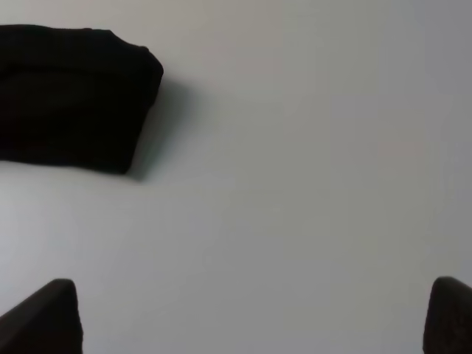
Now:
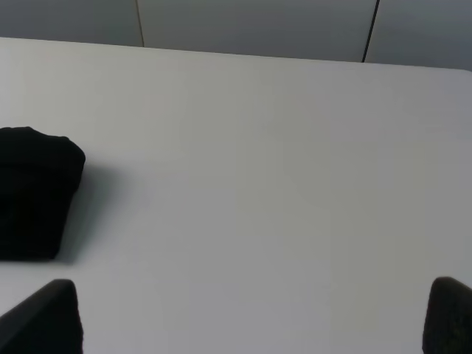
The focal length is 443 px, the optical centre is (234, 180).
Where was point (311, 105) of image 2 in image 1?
[416, 36]
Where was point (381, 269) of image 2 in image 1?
[459, 239]
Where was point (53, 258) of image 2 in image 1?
[124, 173]
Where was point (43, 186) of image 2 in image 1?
[119, 98]
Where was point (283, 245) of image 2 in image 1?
[355, 196]
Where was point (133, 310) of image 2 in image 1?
[196, 237]
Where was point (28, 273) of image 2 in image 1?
[100, 184]
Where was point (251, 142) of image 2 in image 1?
[338, 73]
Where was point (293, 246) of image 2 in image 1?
[365, 199]
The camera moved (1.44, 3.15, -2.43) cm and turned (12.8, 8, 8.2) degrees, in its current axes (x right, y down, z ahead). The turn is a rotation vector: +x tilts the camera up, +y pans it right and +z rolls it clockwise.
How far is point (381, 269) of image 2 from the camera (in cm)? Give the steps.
Match in image 1: (459, 239)
Lens distortion: small
With the camera's turn undone = (459, 239) rotated by (-12.8, -8, -8.2) degrees = (407, 309)
Shift in y = 309 - 269 = 40 px
Pixels from centre = 309 - 180 = 129 px
Depth = (focal length × move down - pixels from centre × move ahead) / shift = (443 × 3.15 - 129 × (-2.43)) / 40 = (1395.45 - (-313.47)) / 40 = 1708.92 / 40 = 42.7 cm
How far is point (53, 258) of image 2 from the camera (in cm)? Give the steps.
Match in image 1: (124, 173)
Lens distortion: small
With the camera's turn undone = (124, 173) rotated by (-12.8, -8, -8.2) degrees = (59, 297)
Shift in y = 297 - 258 = 39 px
Pixels from centre = 297 - 180 = 117 px
Depth = (focal length × move down - pixels from centre × move ahead) / shift = (443 × 3.15 - 117 × (-2.43)) / 39 = (1395.45 - (-284.31)) / 39 = 1679.76 / 39 = 43.1 cm
